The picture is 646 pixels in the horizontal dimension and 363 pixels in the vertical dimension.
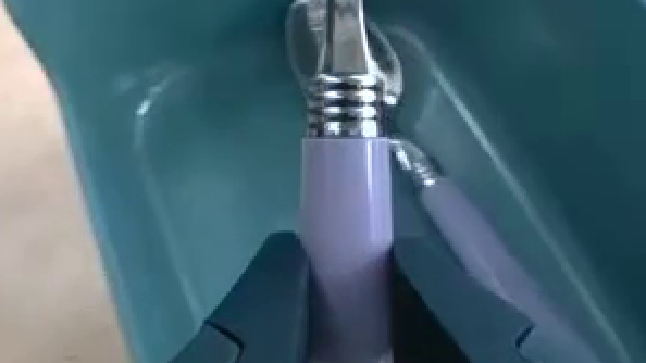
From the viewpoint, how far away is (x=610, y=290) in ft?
0.660

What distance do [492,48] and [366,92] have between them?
139 millimetres

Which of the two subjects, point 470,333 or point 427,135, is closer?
point 470,333

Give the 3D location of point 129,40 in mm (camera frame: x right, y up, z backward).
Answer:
(-62, 46, -222)

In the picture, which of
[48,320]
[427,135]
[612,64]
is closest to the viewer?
[612,64]

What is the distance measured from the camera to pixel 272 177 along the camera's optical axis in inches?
9.01

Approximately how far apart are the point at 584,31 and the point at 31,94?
0.184 m

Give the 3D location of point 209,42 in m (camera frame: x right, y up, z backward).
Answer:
(-0.040, 0.049, -0.243)

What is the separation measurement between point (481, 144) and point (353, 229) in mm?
145

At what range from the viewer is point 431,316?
80 millimetres

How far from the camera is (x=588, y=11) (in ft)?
0.605

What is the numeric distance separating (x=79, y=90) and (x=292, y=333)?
0.153 meters

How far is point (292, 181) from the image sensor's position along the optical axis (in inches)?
8.99

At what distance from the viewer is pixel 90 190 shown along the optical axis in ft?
0.564

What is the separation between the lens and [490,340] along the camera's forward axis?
73 millimetres

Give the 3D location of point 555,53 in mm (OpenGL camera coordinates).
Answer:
(66, 37, -201)

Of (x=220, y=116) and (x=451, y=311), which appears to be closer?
(x=451, y=311)

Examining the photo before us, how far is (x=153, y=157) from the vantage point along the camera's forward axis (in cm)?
23.0

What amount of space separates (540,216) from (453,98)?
49 mm

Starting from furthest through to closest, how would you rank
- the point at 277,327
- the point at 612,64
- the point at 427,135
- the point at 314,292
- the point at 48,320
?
the point at 427,135
the point at 48,320
the point at 612,64
the point at 314,292
the point at 277,327

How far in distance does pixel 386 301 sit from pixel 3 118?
192 millimetres

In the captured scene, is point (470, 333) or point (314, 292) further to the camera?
point (314, 292)

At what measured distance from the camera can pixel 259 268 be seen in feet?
0.297
